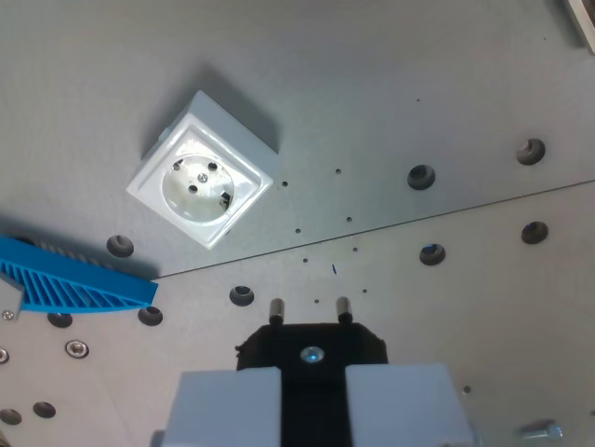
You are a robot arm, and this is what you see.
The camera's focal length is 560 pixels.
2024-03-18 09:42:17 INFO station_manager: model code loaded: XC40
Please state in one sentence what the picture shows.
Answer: The picture shows a white electrical socket and a blue slotted object on a grey surface with holes, viewed from above a gripper.
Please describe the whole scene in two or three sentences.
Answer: A grey work surface with many round holes is seen from above, with a seam running across it. A white electrical socket rests at an angle in the upper left, and a blue slotted part lies at the left edge. A black and pale gripper with two metallic tips extends from the bottom of the view.
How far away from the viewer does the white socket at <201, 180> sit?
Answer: 13.3 in
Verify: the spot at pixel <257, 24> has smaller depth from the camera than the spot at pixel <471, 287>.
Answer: yes
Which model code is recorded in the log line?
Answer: XC40
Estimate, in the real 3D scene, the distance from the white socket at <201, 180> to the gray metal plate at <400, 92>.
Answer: 5.1 in
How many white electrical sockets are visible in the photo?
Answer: One socket
